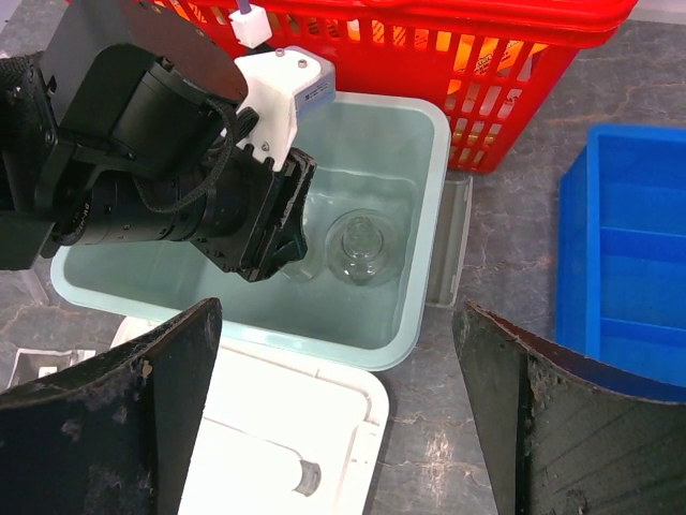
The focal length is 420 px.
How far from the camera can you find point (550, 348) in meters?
0.098

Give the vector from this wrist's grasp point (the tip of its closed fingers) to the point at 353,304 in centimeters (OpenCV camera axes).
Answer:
(1.4, 2.9, 28.4)

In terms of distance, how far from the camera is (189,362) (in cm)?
12.0

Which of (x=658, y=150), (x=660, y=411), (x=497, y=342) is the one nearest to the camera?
(x=660, y=411)

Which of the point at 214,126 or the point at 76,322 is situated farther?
the point at 76,322

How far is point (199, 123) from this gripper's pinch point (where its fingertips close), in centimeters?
10.1

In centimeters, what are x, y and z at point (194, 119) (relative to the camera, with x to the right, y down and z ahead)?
(-6.2, -5.9, 17.7)

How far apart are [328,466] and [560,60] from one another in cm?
37.6

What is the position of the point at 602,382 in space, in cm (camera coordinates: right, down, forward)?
(4.8, 2.3, 7.6)

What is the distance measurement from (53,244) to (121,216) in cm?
3.7

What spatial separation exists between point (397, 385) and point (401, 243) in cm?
14.0

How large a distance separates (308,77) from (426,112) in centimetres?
11.9

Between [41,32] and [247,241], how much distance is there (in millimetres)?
627

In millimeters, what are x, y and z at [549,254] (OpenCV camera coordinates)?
(213, -4, 428)

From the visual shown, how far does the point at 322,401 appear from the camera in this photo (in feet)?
1.337

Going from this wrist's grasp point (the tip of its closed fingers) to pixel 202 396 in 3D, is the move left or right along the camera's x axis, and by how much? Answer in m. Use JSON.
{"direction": "left", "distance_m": 0.041}

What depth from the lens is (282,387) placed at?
41.7 cm

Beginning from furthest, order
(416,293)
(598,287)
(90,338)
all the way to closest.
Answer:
(90,338), (598,287), (416,293)

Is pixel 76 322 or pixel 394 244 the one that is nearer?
pixel 394 244

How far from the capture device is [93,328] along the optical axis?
1.532 ft

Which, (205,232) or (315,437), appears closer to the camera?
(205,232)

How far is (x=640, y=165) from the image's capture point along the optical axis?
0.402 metres

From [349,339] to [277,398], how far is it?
92mm

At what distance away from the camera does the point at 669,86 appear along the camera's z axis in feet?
1.545

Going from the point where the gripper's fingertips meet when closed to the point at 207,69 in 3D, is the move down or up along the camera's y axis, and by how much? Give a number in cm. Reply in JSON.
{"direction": "up", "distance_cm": 9.8}

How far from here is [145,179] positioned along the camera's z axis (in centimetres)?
20.3

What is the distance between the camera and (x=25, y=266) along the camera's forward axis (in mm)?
187
